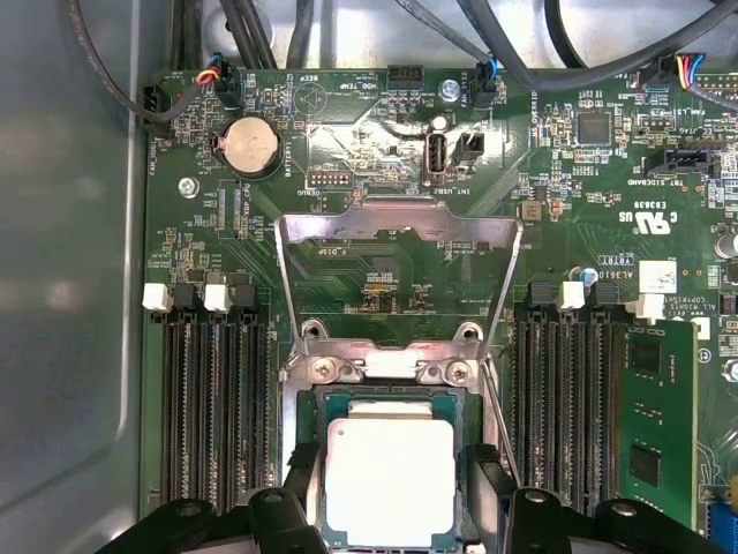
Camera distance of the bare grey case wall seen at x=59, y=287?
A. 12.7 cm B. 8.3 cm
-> A
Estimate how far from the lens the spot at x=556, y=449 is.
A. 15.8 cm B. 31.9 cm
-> A
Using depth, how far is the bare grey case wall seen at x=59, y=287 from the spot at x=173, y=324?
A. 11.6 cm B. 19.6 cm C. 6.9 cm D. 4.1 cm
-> D
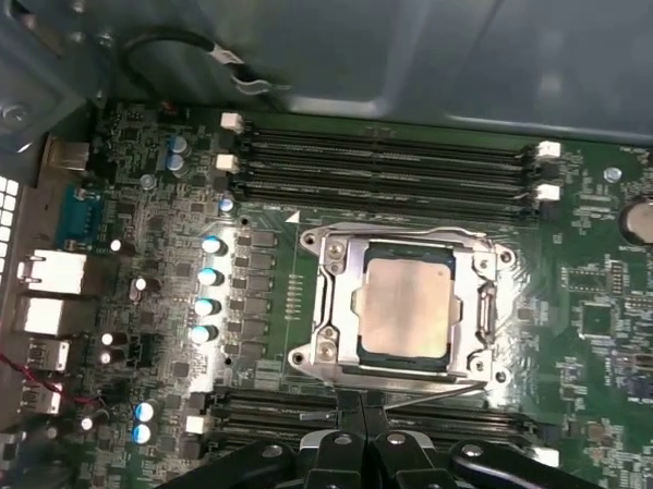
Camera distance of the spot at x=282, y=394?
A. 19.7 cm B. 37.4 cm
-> A
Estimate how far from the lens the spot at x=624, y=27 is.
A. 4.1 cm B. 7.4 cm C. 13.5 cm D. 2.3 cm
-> C
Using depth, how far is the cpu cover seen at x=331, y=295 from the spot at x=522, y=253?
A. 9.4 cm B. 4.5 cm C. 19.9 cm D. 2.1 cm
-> A
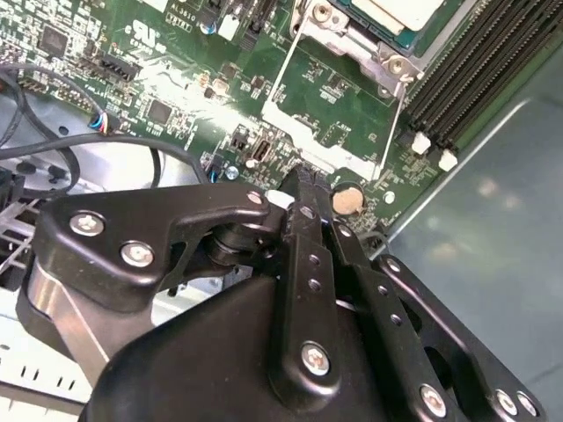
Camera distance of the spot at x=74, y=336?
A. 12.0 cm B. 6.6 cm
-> B
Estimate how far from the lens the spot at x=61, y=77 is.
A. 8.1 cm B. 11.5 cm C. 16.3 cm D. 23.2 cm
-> C
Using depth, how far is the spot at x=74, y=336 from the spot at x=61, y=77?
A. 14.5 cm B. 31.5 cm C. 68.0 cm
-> A
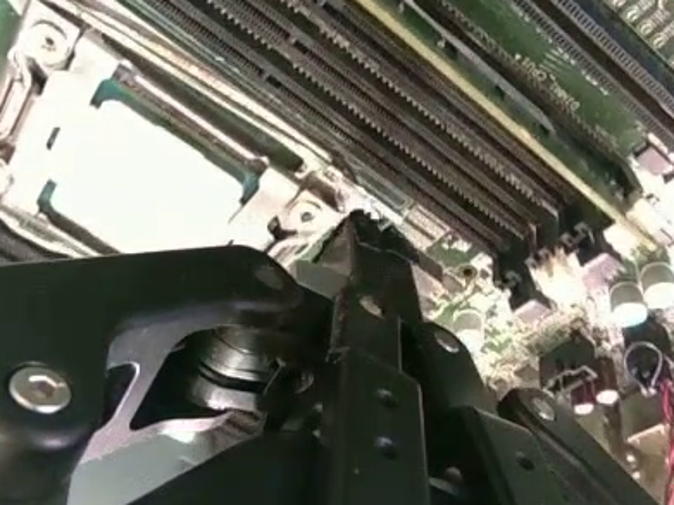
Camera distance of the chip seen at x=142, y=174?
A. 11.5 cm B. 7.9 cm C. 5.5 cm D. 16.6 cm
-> D
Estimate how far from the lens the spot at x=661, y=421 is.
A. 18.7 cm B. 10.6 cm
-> A
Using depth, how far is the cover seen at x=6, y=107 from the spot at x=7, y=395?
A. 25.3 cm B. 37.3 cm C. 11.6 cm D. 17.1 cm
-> C
